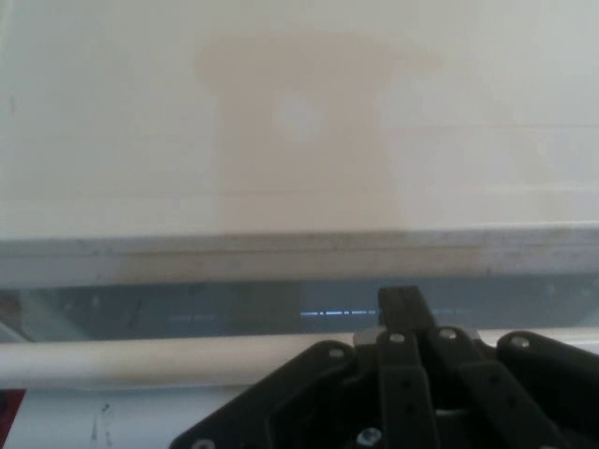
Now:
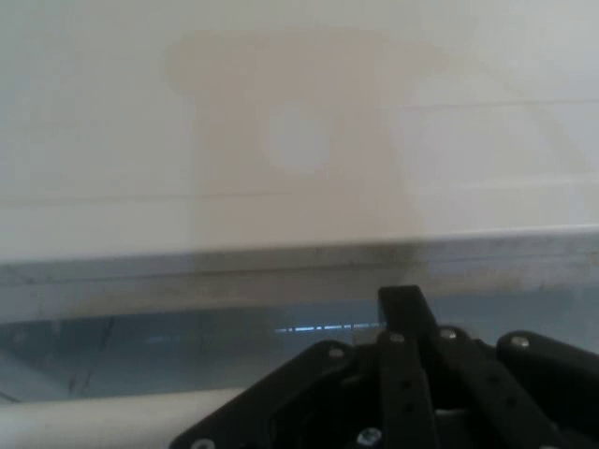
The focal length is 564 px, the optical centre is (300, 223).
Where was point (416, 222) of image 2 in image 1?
[385, 217]
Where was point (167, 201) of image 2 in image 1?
[197, 195]
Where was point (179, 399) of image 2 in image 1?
[202, 342]
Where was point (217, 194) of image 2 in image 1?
[235, 191]
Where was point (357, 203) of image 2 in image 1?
[341, 201]
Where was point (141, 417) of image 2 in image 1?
[174, 354]
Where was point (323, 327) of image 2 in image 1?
[326, 313]
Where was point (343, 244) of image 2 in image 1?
[328, 232]
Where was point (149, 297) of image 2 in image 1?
[180, 269]
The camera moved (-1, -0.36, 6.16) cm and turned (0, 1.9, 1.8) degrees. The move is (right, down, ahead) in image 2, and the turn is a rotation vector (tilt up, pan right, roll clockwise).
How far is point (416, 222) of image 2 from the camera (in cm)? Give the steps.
In image 1: (385, 217)
Lens distortion: small
With the camera's turn undone = (385, 217) rotated by (0, -1.9, -1.8) degrees = (366, 215)
Parallax in x = 366 - 416 = -50 px
Pixels from centre = 366 - 300 = 66 px
Depth = (focal length * move right - pixels from centre * move ahead) / parallax = (564 * (-1) - 66 * 6.16) / (-50) = (-564 - 406.56) / (-50) = -970.56 / (-50) = 19.4 cm
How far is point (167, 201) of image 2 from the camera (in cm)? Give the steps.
In image 1: (197, 195)
Lens distortion: small
With the camera's turn undone = (197, 195) rotated by (0, -1.9, -1.8) degrees = (177, 198)
Parallax in x = 177 - 167 = 10 px
Pixels from centre = 177 - 300 = -123 px
Depth = (focal length * move right - pixels from centre * move ahead) / parallax = (564 * (-1) - (-123) * 6.16) / 10 = (-564 - (-757.68)) / 10 = 193.68 / 10 = 19.4 cm
